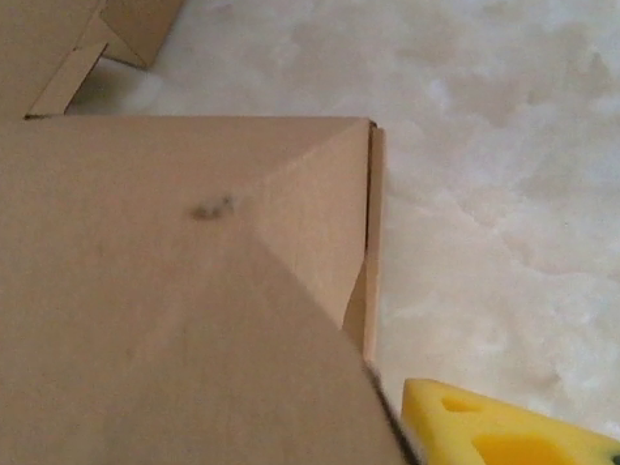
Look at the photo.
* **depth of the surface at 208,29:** 281 millimeters
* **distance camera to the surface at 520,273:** 227 millimeters
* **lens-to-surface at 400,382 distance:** 229 millimeters
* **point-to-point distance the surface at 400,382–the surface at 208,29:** 210 millimeters
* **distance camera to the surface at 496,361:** 222 millimeters
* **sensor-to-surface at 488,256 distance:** 231 millimeters
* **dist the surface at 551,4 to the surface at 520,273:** 136 millimeters
